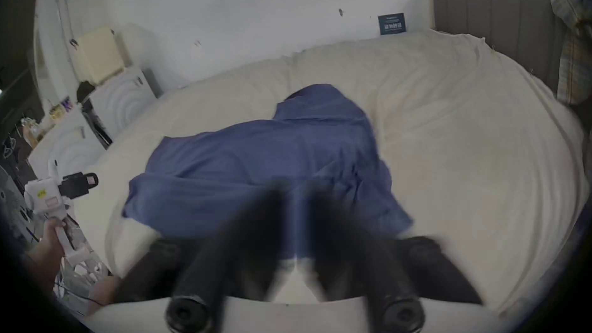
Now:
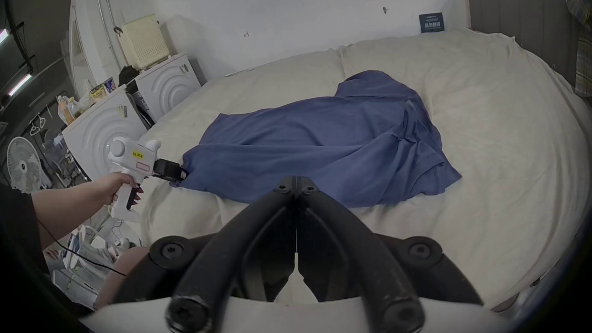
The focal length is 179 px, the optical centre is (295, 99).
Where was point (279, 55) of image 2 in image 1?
[232, 63]
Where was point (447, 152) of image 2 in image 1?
[397, 191]
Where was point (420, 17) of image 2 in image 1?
[380, 18]
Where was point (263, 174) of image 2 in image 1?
[195, 213]
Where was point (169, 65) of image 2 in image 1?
[123, 79]
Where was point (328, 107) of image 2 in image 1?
[265, 133]
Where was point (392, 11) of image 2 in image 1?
[348, 13]
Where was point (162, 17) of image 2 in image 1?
[117, 26]
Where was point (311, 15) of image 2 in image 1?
[263, 20]
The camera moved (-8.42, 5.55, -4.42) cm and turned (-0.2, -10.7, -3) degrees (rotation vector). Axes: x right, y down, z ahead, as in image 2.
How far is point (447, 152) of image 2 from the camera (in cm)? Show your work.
In image 1: (397, 191)
Lens distortion: too large to triangulate
Estimated depth ≈ 23.2 cm
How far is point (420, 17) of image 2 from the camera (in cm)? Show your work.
In image 1: (380, 18)
Lens distortion: too large to triangulate
Estimated depth ≈ 85.9 cm
